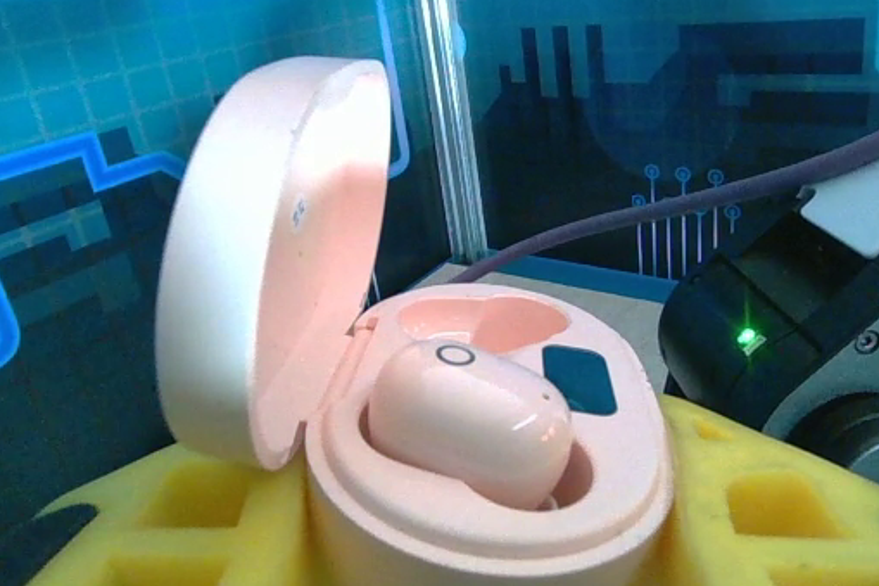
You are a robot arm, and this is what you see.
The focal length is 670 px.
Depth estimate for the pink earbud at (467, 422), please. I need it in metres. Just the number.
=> 0.068
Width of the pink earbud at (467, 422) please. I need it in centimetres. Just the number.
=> 1.4
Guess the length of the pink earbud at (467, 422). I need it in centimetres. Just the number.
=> 2.2
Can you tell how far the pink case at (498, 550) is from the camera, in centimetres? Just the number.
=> 6.1
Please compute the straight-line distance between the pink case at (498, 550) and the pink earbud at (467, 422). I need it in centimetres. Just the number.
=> 1.2
